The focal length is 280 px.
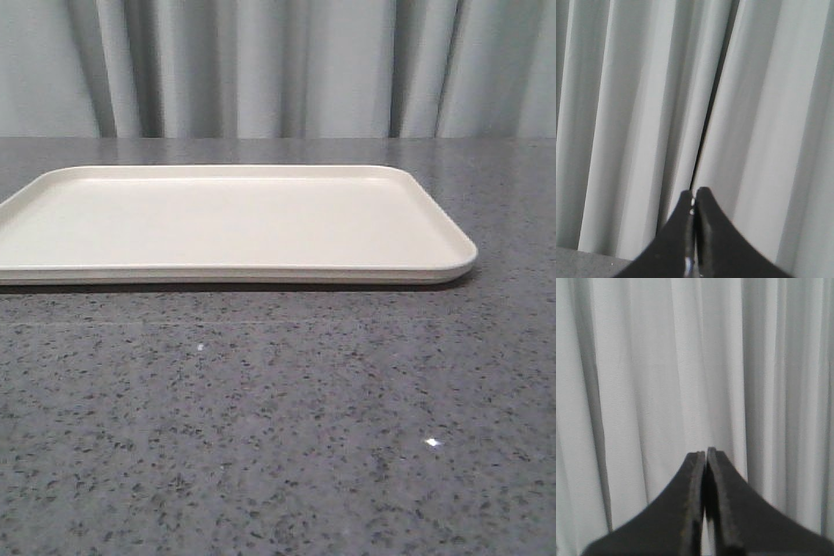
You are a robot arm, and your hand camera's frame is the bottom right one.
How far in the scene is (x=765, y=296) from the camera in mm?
629

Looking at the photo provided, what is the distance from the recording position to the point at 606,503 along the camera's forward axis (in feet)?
2.237

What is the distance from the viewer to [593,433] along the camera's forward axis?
66.6 centimetres

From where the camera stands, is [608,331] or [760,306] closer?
[608,331]

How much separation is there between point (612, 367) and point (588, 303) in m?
0.153

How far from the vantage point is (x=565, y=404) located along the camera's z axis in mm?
629

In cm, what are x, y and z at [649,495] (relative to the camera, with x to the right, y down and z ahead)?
(-10.8, 18.7, 69.6)

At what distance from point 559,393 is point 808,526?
0.649 meters

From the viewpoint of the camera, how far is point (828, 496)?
730mm

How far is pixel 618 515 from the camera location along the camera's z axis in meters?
0.666

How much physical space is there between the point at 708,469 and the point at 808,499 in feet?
2.142

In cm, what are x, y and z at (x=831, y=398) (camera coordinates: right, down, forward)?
(33.7, -4.6, 69.1)

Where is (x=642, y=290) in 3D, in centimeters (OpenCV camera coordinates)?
(-11.6, -27.9, 62.2)

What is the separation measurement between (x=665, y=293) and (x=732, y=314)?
159 millimetres

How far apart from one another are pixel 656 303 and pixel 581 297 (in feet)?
0.536

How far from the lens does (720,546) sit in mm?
67

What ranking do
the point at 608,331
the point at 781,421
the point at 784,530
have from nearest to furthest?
the point at 784,530
the point at 608,331
the point at 781,421

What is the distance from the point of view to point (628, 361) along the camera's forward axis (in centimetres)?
62.3

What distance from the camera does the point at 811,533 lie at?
6.1 cm

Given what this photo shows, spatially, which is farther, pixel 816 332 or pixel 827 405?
pixel 827 405

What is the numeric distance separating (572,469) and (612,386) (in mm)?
209

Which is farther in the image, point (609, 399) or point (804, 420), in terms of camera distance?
point (804, 420)

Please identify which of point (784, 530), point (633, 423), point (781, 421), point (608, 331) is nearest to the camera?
point (784, 530)
